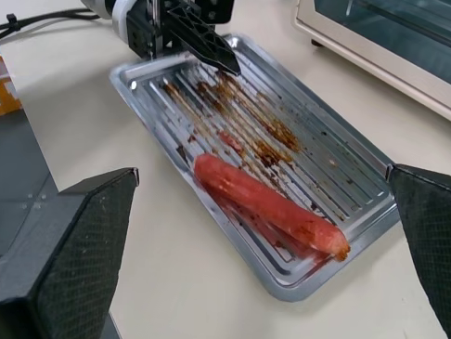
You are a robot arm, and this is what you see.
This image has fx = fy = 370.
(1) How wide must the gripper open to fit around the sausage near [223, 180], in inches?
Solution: Around 0.8 inches.
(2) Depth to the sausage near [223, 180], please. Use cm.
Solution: Around 24.3 centimeters.
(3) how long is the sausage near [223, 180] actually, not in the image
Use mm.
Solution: Around 114 millimeters.
